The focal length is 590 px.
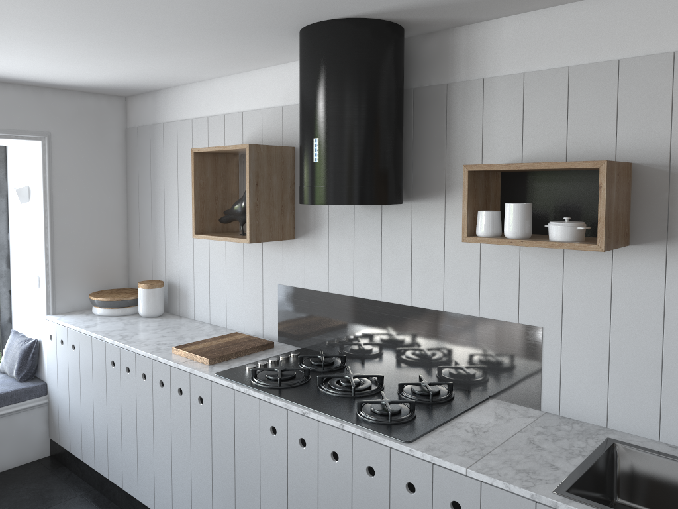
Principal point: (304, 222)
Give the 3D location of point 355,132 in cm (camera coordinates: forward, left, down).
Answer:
(214, -18, -33)

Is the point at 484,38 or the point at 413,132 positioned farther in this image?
the point at 413,132

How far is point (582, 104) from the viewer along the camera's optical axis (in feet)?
6.33

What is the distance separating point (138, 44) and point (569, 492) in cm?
225

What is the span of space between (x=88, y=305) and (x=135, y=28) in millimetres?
2171

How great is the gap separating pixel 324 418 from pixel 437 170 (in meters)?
1.04

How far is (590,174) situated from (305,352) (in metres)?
1.49

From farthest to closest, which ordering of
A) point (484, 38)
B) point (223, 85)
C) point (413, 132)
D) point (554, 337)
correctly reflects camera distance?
point (223, 85) > point (413, 132) > point (484, 38) > point (554, 337)

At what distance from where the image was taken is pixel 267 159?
2.73 m

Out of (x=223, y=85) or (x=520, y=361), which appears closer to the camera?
(x=520, y=361)

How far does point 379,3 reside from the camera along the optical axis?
6.39ft

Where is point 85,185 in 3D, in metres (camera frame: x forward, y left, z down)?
(3.77, 1.42, -0.24)

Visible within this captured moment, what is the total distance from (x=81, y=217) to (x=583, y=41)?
9.98ft

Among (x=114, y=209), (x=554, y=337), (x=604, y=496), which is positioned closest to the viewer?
(x=604, y=496)

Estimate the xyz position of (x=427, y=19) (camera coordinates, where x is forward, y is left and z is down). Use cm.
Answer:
(214, -44, -74)

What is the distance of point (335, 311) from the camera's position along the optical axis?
2.72 metres

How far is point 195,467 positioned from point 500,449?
139cm

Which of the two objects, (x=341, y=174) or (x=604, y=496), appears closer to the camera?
(x=604, y=496)

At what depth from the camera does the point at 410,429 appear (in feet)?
6.23

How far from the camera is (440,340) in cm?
234

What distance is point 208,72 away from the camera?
3114 millimetres

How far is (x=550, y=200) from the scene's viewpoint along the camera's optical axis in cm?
201

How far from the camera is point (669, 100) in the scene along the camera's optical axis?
1757 millimetres
